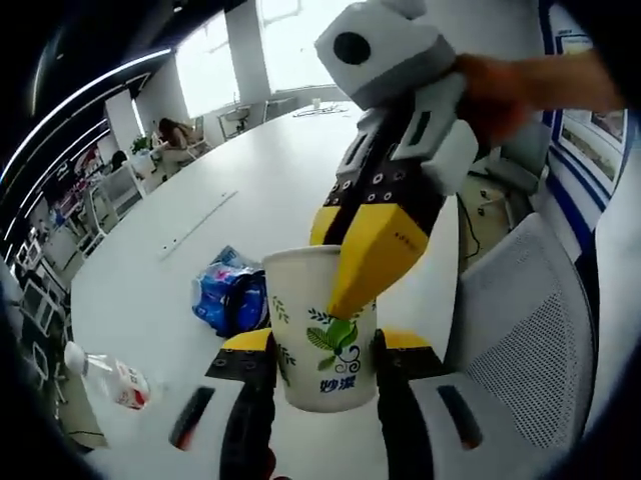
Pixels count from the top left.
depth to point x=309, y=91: 215 cm
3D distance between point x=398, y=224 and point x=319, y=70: 277 cm
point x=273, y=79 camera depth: 221 cm
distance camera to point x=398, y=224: 7 cm
